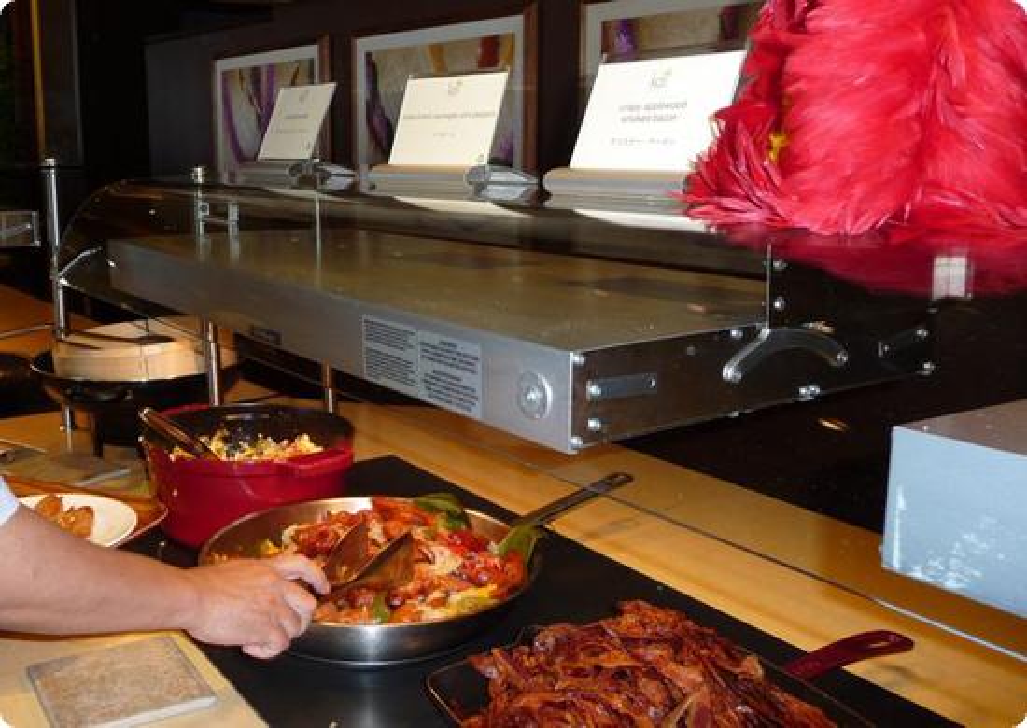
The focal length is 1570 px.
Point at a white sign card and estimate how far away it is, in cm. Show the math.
Pixel: (654, 112)
Endpoints: (572, 157), (744, 58)
Size in the image = √((744 - 572)² + (157 - 58)²) = 198 px
Physical size ≈ 19.1 cm
Distance = focal length · physical size / size in the image = 1570 · 19.1 / 198 = 151.4 cm
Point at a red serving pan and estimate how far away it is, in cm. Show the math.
Pixel: (241, 480)
Endpoints: (157, 488), (351, 439)
Size in the image = √((351 - 157)² + (488 - 439)²) = 200 px
Physical size ≈ 24.7 cm
Distance = focal length · physical size / size in the image = 1570 · 24.7 / 200 = 193.9 cm
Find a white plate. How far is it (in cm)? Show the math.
Pixel: (103, 514)
Endpoints: (23, 495), (133, 527)
Size in the image = √((133 - 23)² + (527 - 495)²) = 115 px
Physical size ≈ 14.1 cm
Distance = focal length · physical size / size in the image = 1570 · 14.1 / 115 = 192.5 cm
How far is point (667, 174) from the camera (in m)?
1.48
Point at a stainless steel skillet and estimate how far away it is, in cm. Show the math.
Pixel: (391, 633)
Endpoints: (200, 562), (630, 480)
Size in the image = √((630 - 200)² + (562 - 480)²) = 438 px
Physical size ≈ 45.3 cm
Distance = focal length · physical size / size in the image = 1570 · 45.3 / 438 = 162.4 cm
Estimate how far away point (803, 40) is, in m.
1.39
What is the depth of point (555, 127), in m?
2.36
